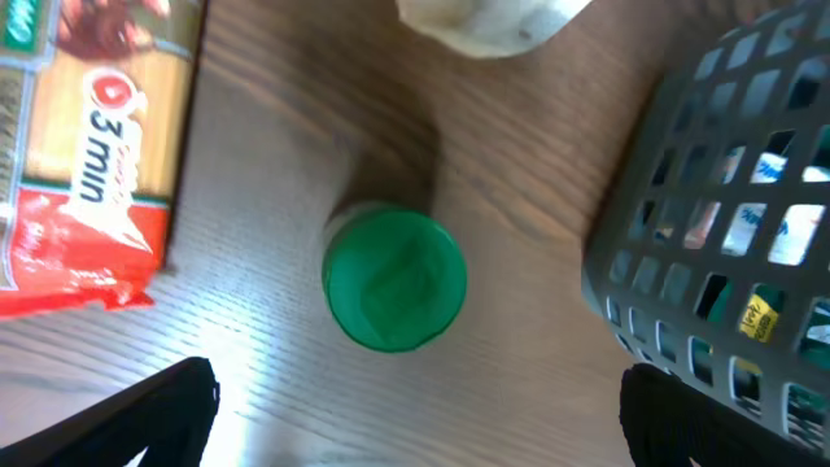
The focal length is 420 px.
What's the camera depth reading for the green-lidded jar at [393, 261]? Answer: 18.8 cm
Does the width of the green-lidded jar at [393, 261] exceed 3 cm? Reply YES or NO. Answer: YES
